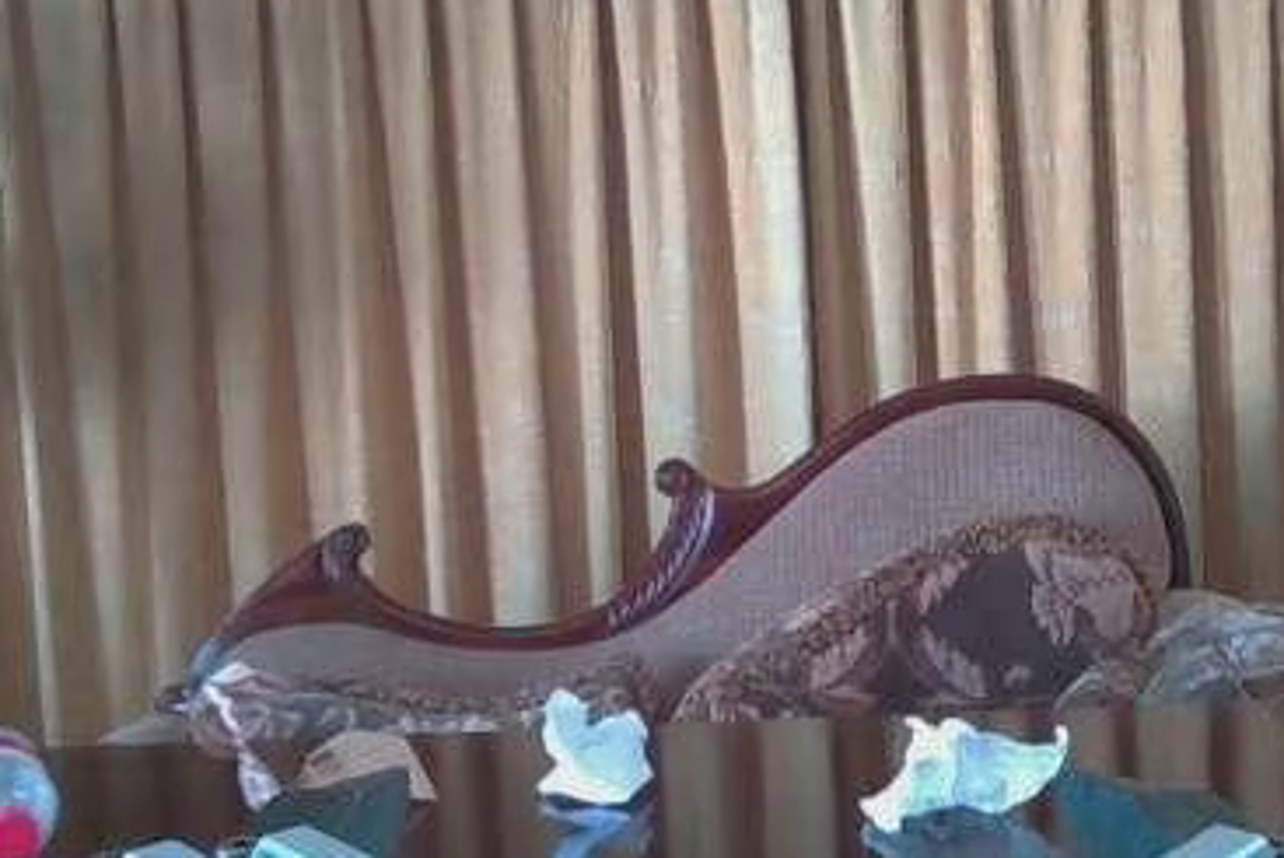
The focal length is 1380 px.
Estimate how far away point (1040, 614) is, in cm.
193.1
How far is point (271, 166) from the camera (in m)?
2.839
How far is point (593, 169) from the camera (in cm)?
277.4
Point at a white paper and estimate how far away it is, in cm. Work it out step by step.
Location: (977, 768)
Edge pixels: (898, 776), (1064, 746)
Size in the image = sqrt((1064 - 898)^2 + (776 - 746)^2) = 169 px
Actual size: about 9.7 cm
Depth = focal length * actual size / size in the image = 1380 * 9.7 / 169 = 79.2 cm
